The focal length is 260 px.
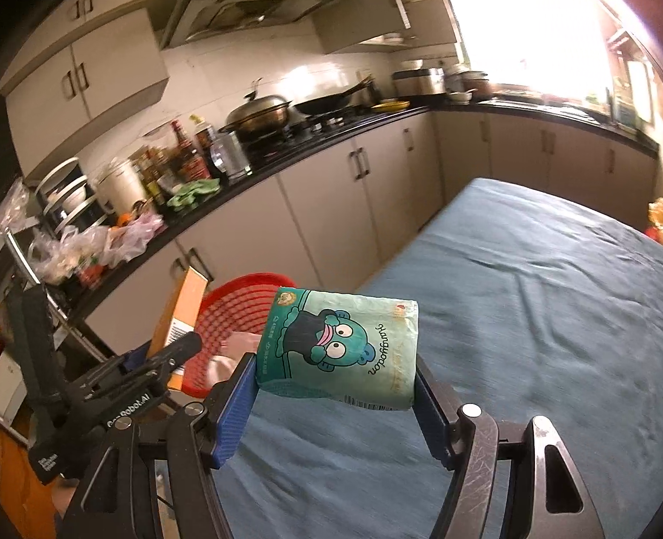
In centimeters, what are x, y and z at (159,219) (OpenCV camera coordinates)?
(-51.7, -16.1, 65.3)

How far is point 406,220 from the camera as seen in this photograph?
4.728ft

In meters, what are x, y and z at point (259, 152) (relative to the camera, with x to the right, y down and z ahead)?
(-0.295, -0.487, 0.974)

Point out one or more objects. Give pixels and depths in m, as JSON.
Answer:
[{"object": "lidded wok", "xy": [259, 111], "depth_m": 0.884}, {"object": "red basket", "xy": [237, 309], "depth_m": 0.405}, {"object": "green cloth", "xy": [193, 192], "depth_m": 0.732}, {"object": "blue-covered table", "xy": [527, 314], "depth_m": 0.211}, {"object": "green tissue pack", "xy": [342, 346], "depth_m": 0.098}]

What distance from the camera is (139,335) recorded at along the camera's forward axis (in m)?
0.629

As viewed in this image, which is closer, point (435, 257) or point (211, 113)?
point (435, 257)

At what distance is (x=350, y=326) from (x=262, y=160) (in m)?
0.901

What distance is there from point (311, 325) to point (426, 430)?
0.202 ft

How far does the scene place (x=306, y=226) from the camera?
38.25 inches

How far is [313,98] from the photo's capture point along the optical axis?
1.375 m

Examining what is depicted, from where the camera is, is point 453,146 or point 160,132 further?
point 453,146

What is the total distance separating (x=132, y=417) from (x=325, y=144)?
993 millimetres

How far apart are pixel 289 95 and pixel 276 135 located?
497mm

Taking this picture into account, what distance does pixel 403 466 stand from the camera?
147 millimetres

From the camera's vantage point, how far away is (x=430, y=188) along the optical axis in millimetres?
1529

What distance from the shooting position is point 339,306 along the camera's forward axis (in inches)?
4.41

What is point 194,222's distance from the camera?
680mm

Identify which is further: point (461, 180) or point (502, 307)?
point (461, 180)
